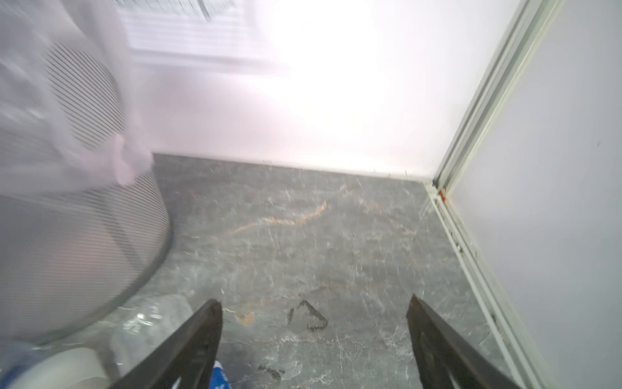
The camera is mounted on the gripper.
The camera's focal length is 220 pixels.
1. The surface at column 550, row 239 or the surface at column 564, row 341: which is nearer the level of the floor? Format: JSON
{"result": "surface at column 564, row 341"}
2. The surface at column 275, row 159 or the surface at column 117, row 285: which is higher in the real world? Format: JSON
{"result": "surface at column 117, row 285"}
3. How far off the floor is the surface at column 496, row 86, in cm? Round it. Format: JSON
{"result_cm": 19}
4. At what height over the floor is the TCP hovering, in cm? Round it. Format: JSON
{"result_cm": 19}
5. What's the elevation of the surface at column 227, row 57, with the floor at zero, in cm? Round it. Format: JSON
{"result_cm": 19}
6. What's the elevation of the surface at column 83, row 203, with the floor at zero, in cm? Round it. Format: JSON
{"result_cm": 14}
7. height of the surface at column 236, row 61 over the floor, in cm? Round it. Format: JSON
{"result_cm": 19}
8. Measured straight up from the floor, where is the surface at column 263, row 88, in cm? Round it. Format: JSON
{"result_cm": 15}
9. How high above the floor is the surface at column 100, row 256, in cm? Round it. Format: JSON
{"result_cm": 7}
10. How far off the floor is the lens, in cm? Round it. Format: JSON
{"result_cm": 29}
